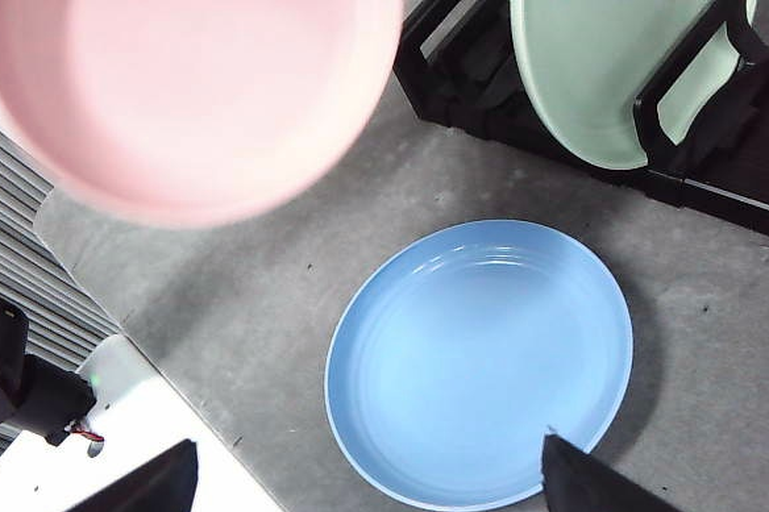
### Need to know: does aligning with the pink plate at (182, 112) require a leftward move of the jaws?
yes

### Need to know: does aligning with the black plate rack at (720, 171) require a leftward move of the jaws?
no

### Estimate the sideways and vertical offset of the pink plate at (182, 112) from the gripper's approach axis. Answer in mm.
It's 99mm left and 58mm up.

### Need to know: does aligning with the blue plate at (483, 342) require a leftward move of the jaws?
no

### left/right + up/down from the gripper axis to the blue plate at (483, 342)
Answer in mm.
Move 75mm right and 87mm down.

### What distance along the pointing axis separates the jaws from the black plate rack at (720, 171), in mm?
Roughly 272mm.

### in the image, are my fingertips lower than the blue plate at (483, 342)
Yes.

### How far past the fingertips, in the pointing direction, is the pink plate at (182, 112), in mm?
It's 226mm.

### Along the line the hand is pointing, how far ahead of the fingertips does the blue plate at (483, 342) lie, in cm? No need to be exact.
Approximately 25cm.

